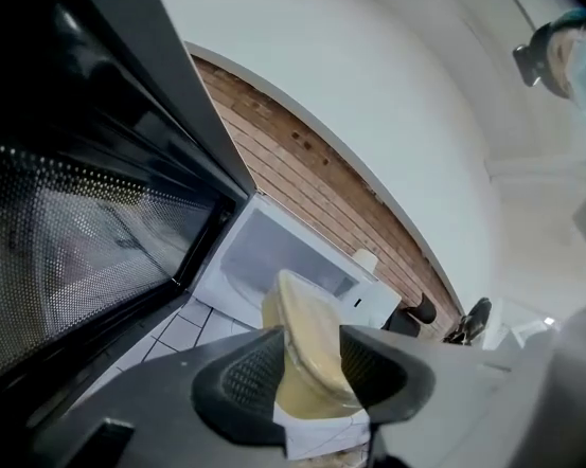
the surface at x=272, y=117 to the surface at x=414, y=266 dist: 130 cm
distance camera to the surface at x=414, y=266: 96 cm
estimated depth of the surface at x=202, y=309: 28 cm
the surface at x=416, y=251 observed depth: 95 cm
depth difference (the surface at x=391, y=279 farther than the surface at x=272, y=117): 25 cm
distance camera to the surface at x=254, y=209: 28 cm
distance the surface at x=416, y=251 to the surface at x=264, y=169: 112 cm
